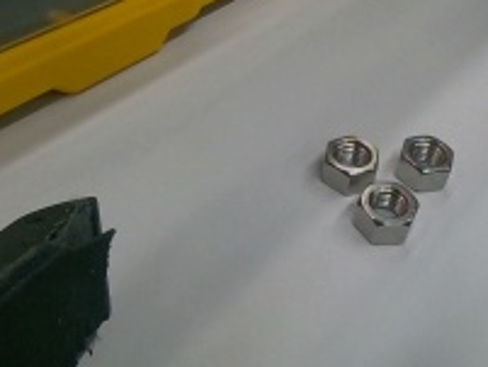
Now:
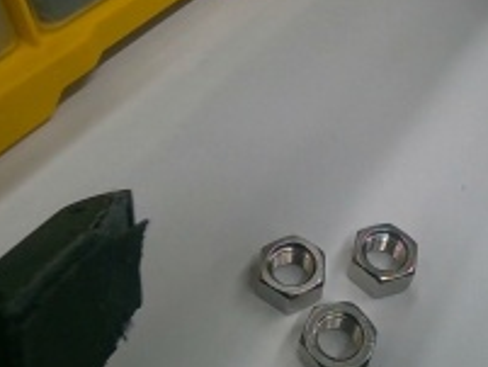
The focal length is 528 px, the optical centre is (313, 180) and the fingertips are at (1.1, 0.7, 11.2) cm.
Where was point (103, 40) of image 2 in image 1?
out of view
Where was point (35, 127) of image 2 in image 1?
[145, 57]
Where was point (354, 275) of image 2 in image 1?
[401, 170]
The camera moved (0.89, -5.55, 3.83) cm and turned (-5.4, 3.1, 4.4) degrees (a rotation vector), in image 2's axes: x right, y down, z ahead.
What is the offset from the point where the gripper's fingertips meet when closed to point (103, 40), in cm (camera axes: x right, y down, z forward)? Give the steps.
Same point in image 1: out of view, so can't triangulate
Depth by eye: about 21.9 cm
Right of the camera = (x - centre x) * depth / focal length = (103 - 313) * 21.9 / 528 = -8.7 cm
Down from the camera = (y - centre y) * depth / focal length = (40 - 180) * 21.9 / 528 = -5.8 cm
From the fingertips = (right, down, depth) - fingertips = (-8.7, -5.8, 21.9) - (1.1, 0.7, 11.2) = (-9.8, -6.5, 10.7) cm
If I closed now, would that point be between the fingertips? no
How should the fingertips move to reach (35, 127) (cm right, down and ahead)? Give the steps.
Same point in image 1: (145, 57)
Lens distortion: small
Without the rotation = (145, 57) rotated by (5.4, -3.1, -4.4) degrees = (97, 15)
Shift in y = 15 - 127 = -112 px
Pixels from centre = 15 - 180 = -165 px
Depth = (focal length * move down - pixels from centre * move ahead) / shift = (528 * (-5.55) - (-165) * 3.83) / (-112) = (-2930.4 - (-631.95)) / (-112) = -2298.45 / (-112) = 20.5 cm
Right of the camera = (x - centre x) * depth / focal length = (35 - 313) * 20.5 / 528 = -10.8 cm
Down from the camera = (y - centre y) * depth / focal length = (127 - 180) * 20.5 / 528 = -2.1 cm
From the fingertips = (right, down, depth) - fingertips = (-10.8, -2.1, 20.5) - (1.1, 0.7, 11.2) = (-11.9, -2.8, 9.3) cm
If I closed now, would that point be between the fingertips? no
